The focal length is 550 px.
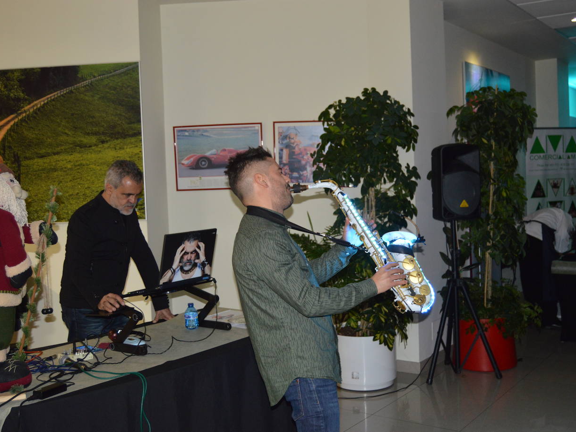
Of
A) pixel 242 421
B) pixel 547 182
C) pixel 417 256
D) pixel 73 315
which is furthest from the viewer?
pixel 547 182

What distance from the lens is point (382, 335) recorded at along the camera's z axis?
4.10m

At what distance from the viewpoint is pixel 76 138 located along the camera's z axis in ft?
15.3

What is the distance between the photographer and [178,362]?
2484mm

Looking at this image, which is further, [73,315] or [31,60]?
[31,60]

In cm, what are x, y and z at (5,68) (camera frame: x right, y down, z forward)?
(-242, -127, 474)

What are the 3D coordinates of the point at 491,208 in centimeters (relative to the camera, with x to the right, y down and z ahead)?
(181, -7, 484)

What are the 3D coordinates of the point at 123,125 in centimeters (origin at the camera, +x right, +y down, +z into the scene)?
(-140, -78, 469)

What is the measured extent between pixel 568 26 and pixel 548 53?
5.22 ft

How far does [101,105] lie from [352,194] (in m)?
2.30

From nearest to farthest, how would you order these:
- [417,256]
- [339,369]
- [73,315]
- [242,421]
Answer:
[339,369]
[242,421]
[73,315]
[417,256]

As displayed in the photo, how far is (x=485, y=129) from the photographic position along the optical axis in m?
4.72

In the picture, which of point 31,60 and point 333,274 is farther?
point 31,60

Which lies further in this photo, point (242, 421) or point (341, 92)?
point (341, 92)

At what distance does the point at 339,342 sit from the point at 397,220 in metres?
1.09

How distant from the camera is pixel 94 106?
184 inches

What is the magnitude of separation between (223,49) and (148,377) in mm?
3576

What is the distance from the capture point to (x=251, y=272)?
2.02 metres

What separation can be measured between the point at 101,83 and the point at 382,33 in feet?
8.00

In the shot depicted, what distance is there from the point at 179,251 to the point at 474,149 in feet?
9.23

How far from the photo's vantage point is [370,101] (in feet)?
13.6

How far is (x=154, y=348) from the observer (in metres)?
2.75

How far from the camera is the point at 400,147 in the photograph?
4.40 meters
